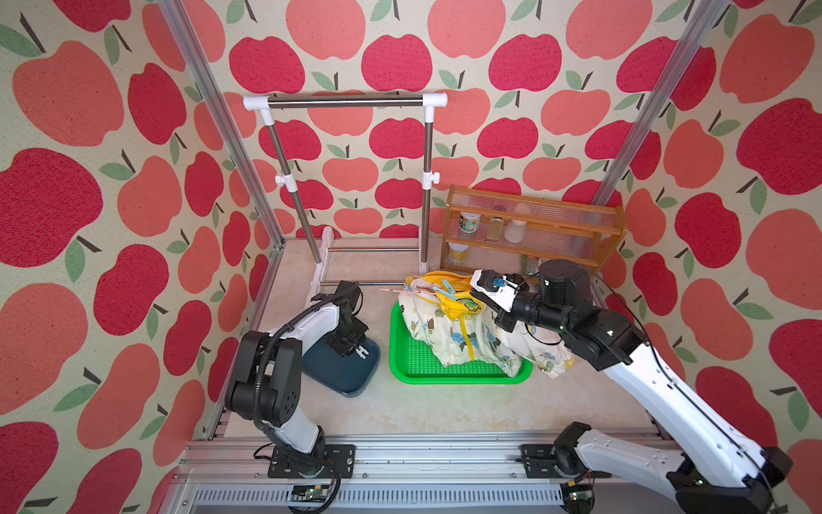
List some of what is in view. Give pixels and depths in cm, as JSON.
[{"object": "small glass jar", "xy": [495, 222], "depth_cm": 97.0}, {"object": "white plastic bottle", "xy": [515, 230], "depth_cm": 100.8}, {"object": "white and steel clothes rack", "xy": [284, 179], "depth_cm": 82.0}, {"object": "aluminium frame post", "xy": [253, 180], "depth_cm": 103.8}]
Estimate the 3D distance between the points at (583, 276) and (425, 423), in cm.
56.3
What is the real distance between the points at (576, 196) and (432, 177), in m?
0.61
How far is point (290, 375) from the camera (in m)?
0.47
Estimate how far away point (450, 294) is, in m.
0.69
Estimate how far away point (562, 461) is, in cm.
66.9
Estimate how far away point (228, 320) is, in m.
0.87
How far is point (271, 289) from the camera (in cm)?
109.3
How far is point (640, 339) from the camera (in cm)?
45.5
